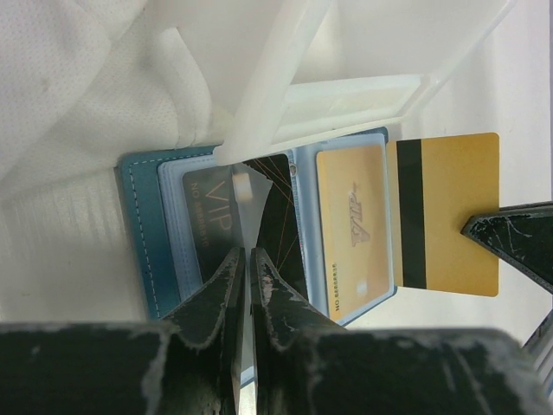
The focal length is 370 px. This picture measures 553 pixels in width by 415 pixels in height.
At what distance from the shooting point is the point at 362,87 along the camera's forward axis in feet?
0.474

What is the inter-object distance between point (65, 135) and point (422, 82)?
6.01 inches

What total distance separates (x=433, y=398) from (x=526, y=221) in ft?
0.610

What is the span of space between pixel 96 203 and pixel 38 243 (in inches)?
0.84

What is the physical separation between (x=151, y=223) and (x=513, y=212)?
167 mm

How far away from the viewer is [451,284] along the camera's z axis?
0.210 metres

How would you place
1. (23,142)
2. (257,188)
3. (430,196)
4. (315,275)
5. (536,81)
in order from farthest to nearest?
(536,81) > (430,196) > (315,275) > (257,188) > (23,142)

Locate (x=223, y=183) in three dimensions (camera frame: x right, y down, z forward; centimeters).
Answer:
(-2.1, -1.0, 14.7)

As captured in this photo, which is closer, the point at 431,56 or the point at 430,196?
the point at 431,56

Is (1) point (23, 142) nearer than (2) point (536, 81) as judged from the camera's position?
Yes

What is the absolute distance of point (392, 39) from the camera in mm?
183

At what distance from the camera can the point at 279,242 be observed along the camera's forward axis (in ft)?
0.545

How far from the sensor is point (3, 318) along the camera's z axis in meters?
0.105

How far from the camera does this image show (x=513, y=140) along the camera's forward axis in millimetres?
384

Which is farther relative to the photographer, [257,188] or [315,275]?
[315,275]

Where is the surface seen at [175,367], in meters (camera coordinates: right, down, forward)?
(-0.010, 0.015, 0.035)

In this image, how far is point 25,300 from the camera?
0.357ft

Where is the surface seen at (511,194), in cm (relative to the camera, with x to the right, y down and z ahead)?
(23.3, -1.3, 38.6)

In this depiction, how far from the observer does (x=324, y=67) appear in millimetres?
194

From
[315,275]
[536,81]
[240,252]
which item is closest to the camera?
[240,252]

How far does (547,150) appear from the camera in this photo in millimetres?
459

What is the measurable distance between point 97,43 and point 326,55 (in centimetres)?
12.5

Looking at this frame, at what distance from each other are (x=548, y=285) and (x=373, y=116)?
113 mm
